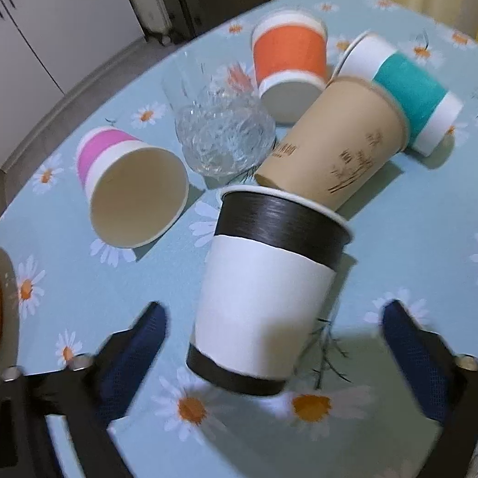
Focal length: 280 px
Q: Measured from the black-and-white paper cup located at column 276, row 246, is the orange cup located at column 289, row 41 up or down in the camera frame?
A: up
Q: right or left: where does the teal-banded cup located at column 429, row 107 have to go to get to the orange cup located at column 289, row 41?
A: left
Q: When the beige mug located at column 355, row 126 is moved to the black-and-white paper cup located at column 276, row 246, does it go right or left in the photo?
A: left
